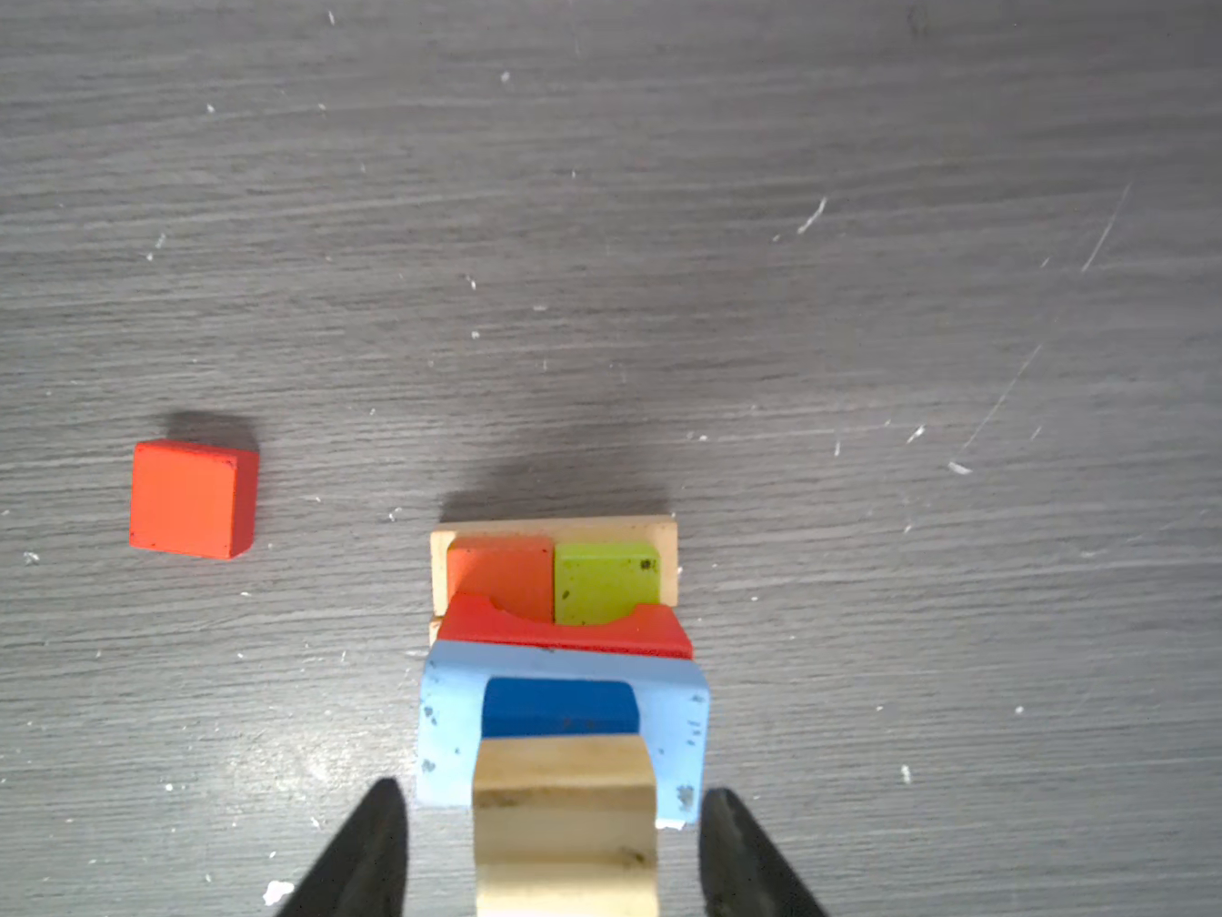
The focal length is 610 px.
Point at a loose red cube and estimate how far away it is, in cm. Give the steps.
Pixel: (194, 498)
Opposite edges: (186, 555), (200, 445)
Size in pixels = sqrt((200 - 186)^2 + (555 - 445)^2) = 111 px
Real size ≈ 3.1 cm
Distance = focal length * real size / size in pixels = 610 * 3.1 / 111 = 17.0 cm
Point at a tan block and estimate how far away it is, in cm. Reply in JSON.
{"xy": [566, 848], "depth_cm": 10.0}
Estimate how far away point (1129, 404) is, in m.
0.190
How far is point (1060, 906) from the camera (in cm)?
21.0
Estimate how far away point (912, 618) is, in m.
0.199
